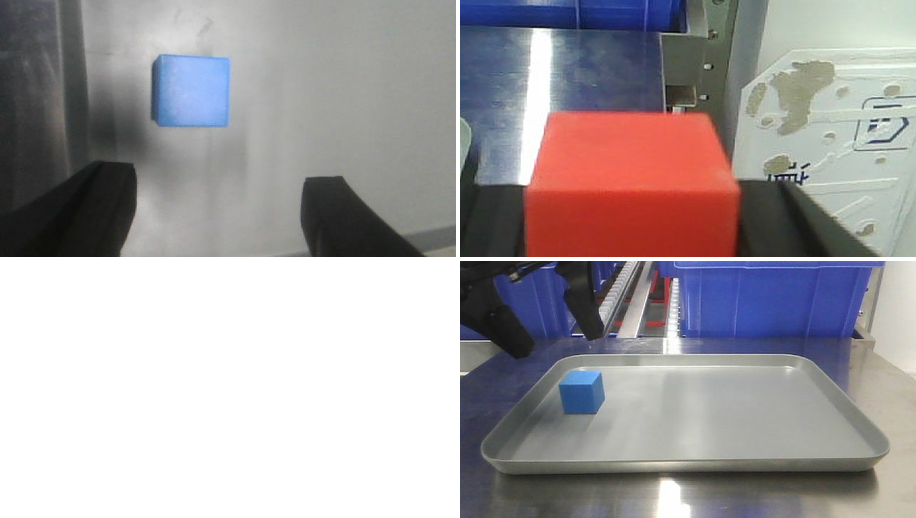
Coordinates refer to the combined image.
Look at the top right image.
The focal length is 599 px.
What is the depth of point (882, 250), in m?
1.043
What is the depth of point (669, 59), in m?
0.584
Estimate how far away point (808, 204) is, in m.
0.091
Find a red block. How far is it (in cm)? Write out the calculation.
Location: (633, 233)
Edge pixels: (526, 238), (736, 238)
Span in pixels = 736 - 526 = 210 px
Actual span ~ 3.0 cm
Distance = focal length * actual span / span in pixels = 599 * 3.0 / 210 = 8.6 cm
